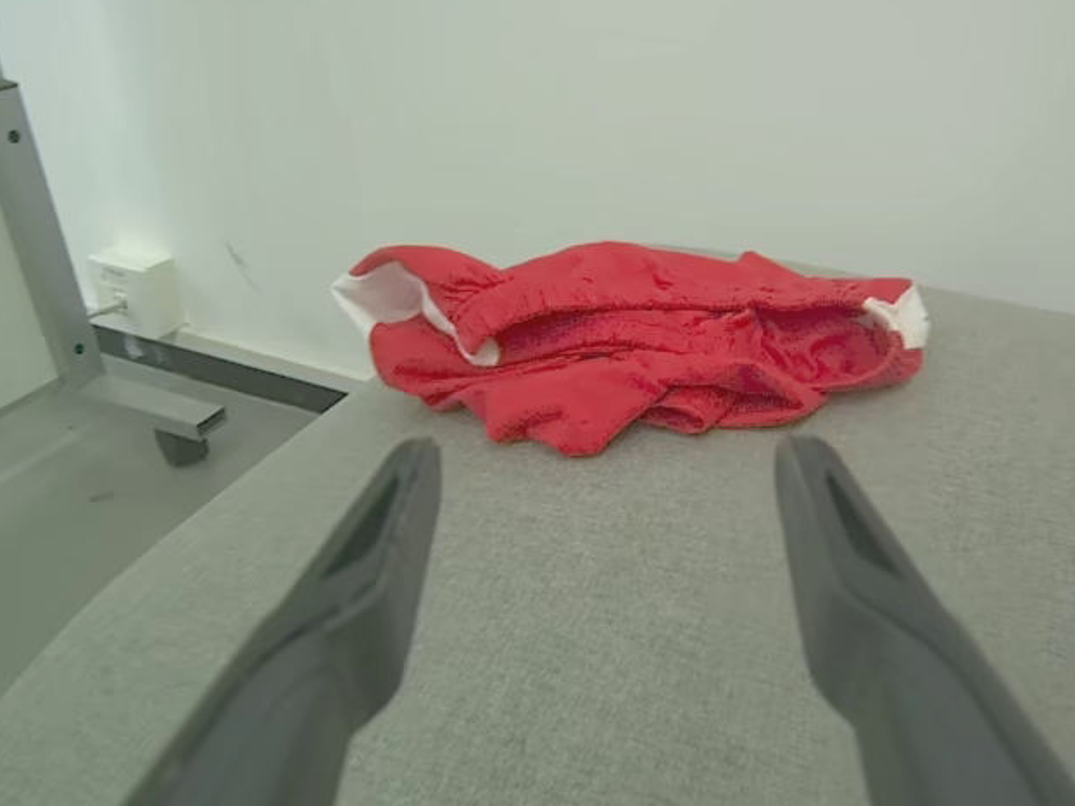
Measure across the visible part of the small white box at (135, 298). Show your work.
Actual span ≈ 10.1 cm
Edge pixels: (124, 249), (144, 337)
Apparent span = sqrt((144 - 124)^2 + (337 - 249)^2) = 90 px
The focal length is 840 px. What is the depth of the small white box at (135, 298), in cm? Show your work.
Depth = focal length * actual span / apparent span = 840 * 10.1 / 90 = 94.3 cm
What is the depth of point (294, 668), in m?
0.074
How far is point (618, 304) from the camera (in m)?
0.361
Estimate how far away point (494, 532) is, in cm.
30.4
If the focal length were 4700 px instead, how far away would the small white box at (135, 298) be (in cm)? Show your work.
Depth = focal length * actual span / apparent span = 4700 * 10.1 / 90 = 527.4 cm
